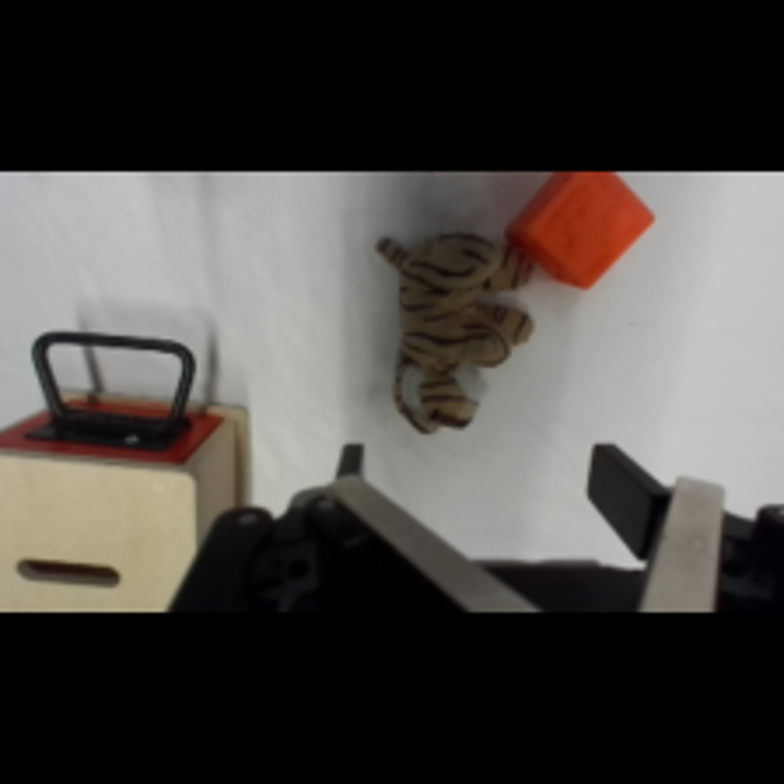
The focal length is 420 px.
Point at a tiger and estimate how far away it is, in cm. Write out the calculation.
Pixel: (449, 327)
Endpoints: (454, 235), (472, 413)
Span in pixels = sqrt((472 - 454)^2 + (413 - 235)^2) = 179 px
Physical span ≈ 11.2 cm
Depth = focal length * physical span / span in pixels = 420 * 11.2 / 179 = 26.3 cm
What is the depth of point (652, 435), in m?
0.342
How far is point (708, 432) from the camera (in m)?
0.342
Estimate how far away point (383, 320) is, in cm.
31.2
